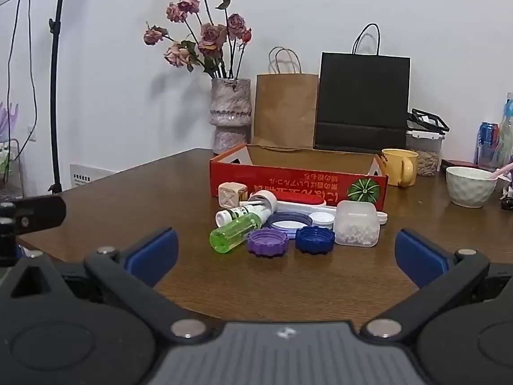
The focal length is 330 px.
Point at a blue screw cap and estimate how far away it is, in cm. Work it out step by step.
Pixel: (315, 239)
Endpoints: (295, 240), (334, 240)
Apparent size = 334 − 295 = 39 px
Real size ≈ 5.1 cm
Depth = focal length × real size / apparent size = 330 × 5.1 / 39 = 43.2 cm
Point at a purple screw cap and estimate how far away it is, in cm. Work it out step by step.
Pixel: (268, 242)
Endpoints: (246, 240), (288, 244)
Apparent size = √((288 − 246)² + (244 − 240)²) = 42 px
Real size ≈ 5.2 cm
Depth = focal length × real size / apparent size = 330 × 5.2 / 42 = 40.9 cm
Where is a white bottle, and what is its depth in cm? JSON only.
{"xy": [240, 213], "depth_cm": 48.6}
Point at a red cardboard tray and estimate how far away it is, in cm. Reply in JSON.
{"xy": [287, 183], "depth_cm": 58.9}
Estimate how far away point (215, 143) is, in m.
1.030
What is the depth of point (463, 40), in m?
0.880
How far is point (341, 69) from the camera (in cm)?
89.5
